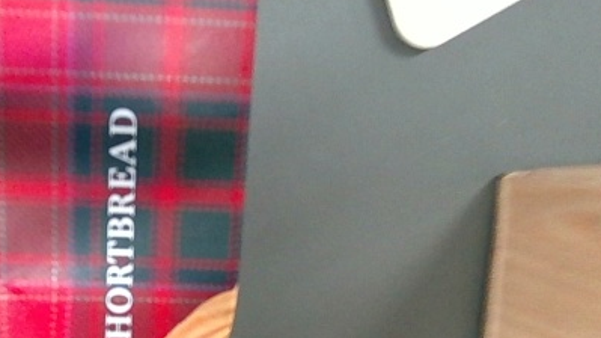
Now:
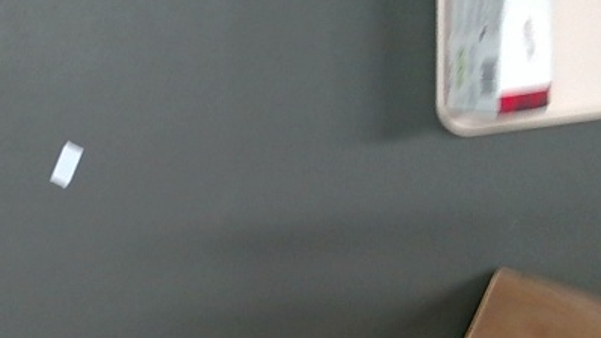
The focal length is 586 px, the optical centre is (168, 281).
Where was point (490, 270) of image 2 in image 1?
[493, 182]
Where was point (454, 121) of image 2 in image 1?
[416, 37]
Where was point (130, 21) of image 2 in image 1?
hidden
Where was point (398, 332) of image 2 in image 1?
[429, 276]
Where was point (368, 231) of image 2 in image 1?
[368, 186]
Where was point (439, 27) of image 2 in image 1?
out of view
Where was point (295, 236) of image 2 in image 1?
[298, 221]
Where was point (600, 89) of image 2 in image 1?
out of view
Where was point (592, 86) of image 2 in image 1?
out of view
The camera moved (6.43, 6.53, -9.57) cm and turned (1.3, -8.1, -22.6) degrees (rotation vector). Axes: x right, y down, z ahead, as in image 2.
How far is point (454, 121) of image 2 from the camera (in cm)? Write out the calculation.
In image 1: (416, 37)
Lens distortion: small
With the camera's turn undone = (416, 37) rotated by (-1.3, 8.1, 22.6) degrees = (597, 171)
Disparity in x = 597 - 454 = 143 px
Pixels from centre = 597 - 168 = 429 px
Depth = (focal length * move right - pixels from centre * move ahead) / disparity = (586 * 6.43 - 429 * (-9.57)) / 143 = (3767.98 - (-4105.53)) / 143 = 7873.51 / 143 = 55.1 cm
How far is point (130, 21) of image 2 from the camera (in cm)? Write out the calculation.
In image 1: hidden, so can't triangulate
Estimated depth: about 52.3 cm
